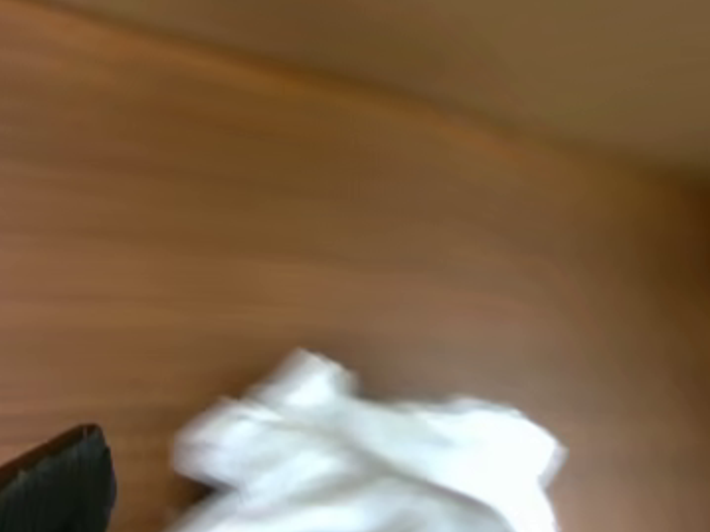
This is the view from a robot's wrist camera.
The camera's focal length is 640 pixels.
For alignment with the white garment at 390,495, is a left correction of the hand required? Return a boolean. true
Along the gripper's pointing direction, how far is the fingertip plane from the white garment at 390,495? I'd say 19.5 centimeters.
